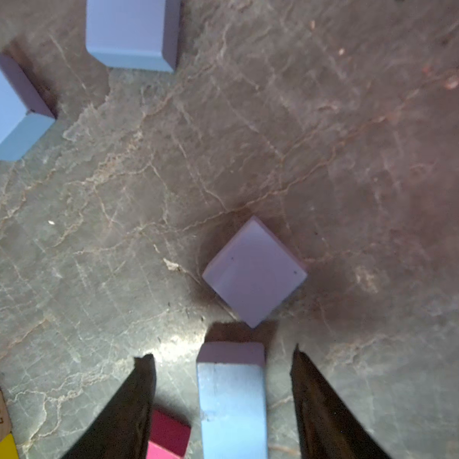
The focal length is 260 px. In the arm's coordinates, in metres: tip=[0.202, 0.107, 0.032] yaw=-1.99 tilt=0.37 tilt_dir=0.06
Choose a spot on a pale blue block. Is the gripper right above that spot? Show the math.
Pale blue block: at (231, 384)
Going straight down, the gripper lands at: (229, 346)
Offset right in the image ≈ 0.002 m
Offset up in the image ≈ -0.012 m
Image right, in the arm's axes = (cos(yaw), sin(yaw)) = (cos(-1.99), sin(-1.99)) = (-0.407, -0.913)
Image up, in the arm's axes = (-sin(yaw), cos(yaw)) = (0.913, -0.407)
Move = offset right · image right + offset up · image up = 0.002 · (-0.407, -0.913) + (-0.012) · (0.913, -0.407) = (-0.012, 0.003) m
New position = tip + move = (0.202, 0.107) + (-0.012, 0.003) = (0.190, 0.110) m
Distance to move = √((-0.012)² + 0.003²) = 0.012 m
Lined up (within 0.02 m)? 0.012 < 0.02, so yes
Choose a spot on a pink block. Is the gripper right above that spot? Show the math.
Pink block: at (168, 437)
Going straight down, the gripper lands at: (229, 346)
Offset right in the image ≈ -0.028 m
Offset up in the image ≈ -0.045 m
Image right, in the arm's axes = (cos(yaw), sin(yaw)) = (cos(-1.99), sin(-1.99)) = (-0.407, -0.913)
Image up, in the arm's axes = (-sin(yaw), cos(yaw)) = (0.913, -0.407)
Move = offset right · image right + offset up · image up = -0.028 · (-0.407, -0.913) + (-0.045) · (0.913, -0.407) = (-0.030, 0.044) m
New position = tip + move = (0.202, 0.107) + (-0.030, 0.044) = (0.172, 0.151) m
Distance to move = √((-0.030)² + 0.044²) = 0.053 m
Lined up (within 0.02 m)? 0.053 ≥ 0.02, so no
